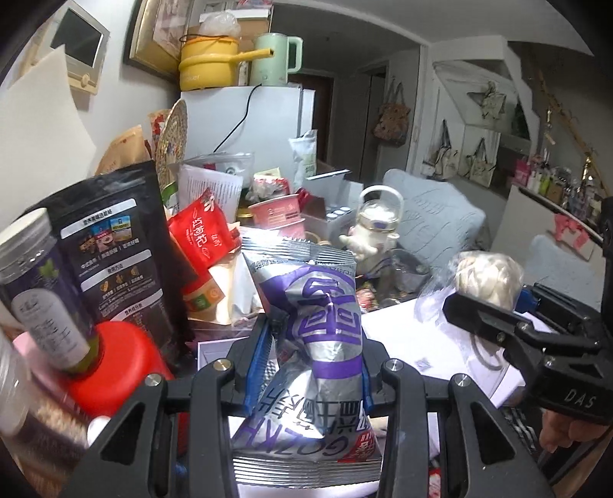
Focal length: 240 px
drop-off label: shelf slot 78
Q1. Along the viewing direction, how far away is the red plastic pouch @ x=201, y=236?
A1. Around 36.2 centimetres.

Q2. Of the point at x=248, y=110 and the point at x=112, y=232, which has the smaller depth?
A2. The point at x=112, y=232.

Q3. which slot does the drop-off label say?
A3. slot 78

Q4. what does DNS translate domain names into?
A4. IP addresses

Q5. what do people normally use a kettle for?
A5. It's used for boiling water.

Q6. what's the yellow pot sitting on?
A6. the white fridge-like cabinet

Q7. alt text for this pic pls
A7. A gripper holds a shiny silver and purple packet in a cluttered room.

